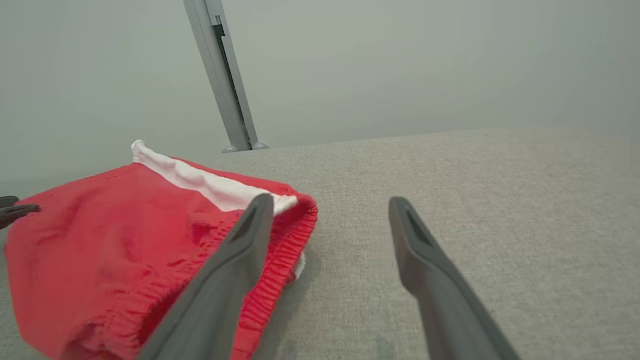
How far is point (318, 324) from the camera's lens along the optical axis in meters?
0.158

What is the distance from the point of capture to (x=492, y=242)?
7.55 inches

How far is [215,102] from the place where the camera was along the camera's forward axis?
621mm

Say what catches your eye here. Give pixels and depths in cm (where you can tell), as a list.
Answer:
- grey metal post [221,64]: 58.9 cm
- garment [118,257]

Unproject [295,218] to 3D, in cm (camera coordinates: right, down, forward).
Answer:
(-1.4, 2.2, 16.7)

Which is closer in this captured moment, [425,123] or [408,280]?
[408,280]

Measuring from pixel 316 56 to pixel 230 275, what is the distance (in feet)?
1.812

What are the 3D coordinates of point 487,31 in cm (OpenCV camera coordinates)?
(30.3, -27.1, 51.7)

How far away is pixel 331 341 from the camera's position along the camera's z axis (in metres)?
0.150

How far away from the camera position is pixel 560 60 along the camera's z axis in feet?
1.751

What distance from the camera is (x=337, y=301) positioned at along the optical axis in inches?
6.62

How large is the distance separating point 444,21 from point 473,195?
417mm

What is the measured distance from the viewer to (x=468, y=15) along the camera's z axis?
507mm

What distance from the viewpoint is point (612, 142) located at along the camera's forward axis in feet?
0.936

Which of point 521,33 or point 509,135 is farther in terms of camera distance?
point 521,33

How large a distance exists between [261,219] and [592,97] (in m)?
0.774

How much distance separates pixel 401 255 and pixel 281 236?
9.1 cm

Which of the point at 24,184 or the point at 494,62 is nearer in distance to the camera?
the point at 24,184
